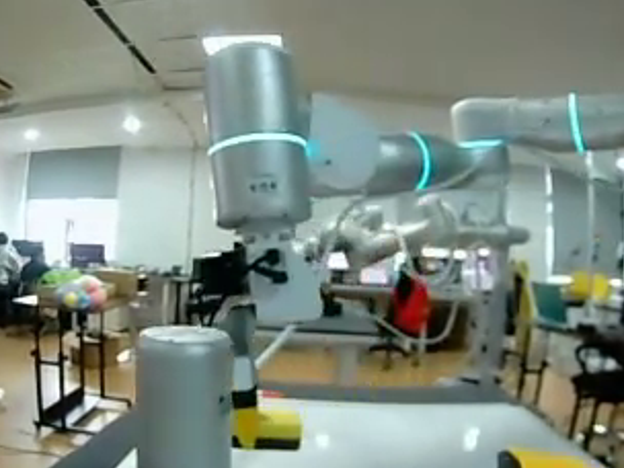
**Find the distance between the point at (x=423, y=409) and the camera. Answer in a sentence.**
The camera is separated from the point at (x=423, y=409) by 2.2 feet.

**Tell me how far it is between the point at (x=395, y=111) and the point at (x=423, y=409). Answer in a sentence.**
Between the point at (x=395, y=111) and the point at (x=423, y=409), the distance is 13.2 feet.

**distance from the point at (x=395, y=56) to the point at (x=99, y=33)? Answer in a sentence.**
The real-world distance between the point at (x=395, y=56) and the point at (x=99, y=33) is approximately 7.4 feet.

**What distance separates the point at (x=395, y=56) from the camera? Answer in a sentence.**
The range from the camera to the point at (x=395, y=56) is 10.7 feet.

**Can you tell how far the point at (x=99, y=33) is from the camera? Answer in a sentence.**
From the viewpoint of this photo, the point at (x=99, y=33) is 8.7 feet away.

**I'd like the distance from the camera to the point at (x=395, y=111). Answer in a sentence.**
Measured from the camera, the point at (x=395, y=111) is 14.1 feet away.

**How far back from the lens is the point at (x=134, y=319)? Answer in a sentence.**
The point at (x=134, y=319) sits 15.0 feet from the camera.

